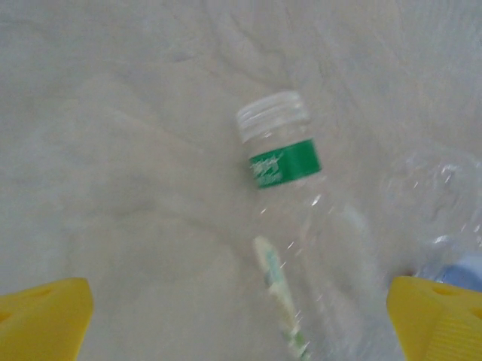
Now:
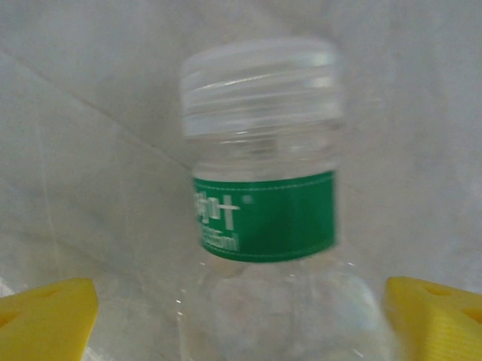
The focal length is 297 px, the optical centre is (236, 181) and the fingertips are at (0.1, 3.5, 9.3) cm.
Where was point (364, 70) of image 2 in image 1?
[315, 101]
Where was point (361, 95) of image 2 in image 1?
[317, 113]
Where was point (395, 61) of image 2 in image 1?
[330, 93]
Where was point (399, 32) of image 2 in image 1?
[327, 80]
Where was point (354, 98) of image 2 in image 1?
[314, 115]
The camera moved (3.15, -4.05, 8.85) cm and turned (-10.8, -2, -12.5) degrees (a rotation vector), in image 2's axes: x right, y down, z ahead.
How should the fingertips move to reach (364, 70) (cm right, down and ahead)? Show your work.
In image 1: (315, 101)
Lens distortion: small
Corrected for the turn = (315, 101) rotated by (10.8, 2, 12.5) degrees = (355, 59)
Disparity in y = 59 - 70 = -11 px
Pixels from centre = 59 - 181 = -122 px
Depth = (focal length * move down - pixels from centre * move ahead) / disparity = (297 * (-4.05) - (-122) * 8.85) / (-11) = (-1202.85 - (-1079.7)) / (-11) = -123.15 / (-11) = 11.2 cm
Right of the camera = (x - centre x) * depth / focal length = (364 - 236) * 11.2 / 297 = 4.8 cm
Down from the camera = (y - centre y) * depth / focal length = (70 - 181) * 11.2 / 297 = -4.2 cm
Offset = (right, down, depth) - fingertips = (4.8, -4.2, 11.2) - (0.1, 3.5, 9.3) = (4.7, -7.7, 1.9) cm
Between the fingers? no
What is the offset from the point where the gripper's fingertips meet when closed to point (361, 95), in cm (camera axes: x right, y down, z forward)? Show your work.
In image 1: (317, 113)
Lens distortion: small, but the parallax is too slight for a reliable depth
Depth by eye ≈ 11.4 cm
Right of the camera = (x - centre x) * depth / focal length = (361 - 236) * 11.4 / 297 = 4.8 cm
Down from the camera = (y - centre y) * depth / focal length = (95 - 181) * 11.4 / 297 = -3.3 cm
Offset = (right, down, depth) - fingertips = (4.8, -3.3, 11.4) - (0.1, 3.5, 9.3) = (4.7, -6.8, 2.1) cm
Between the fingers? no
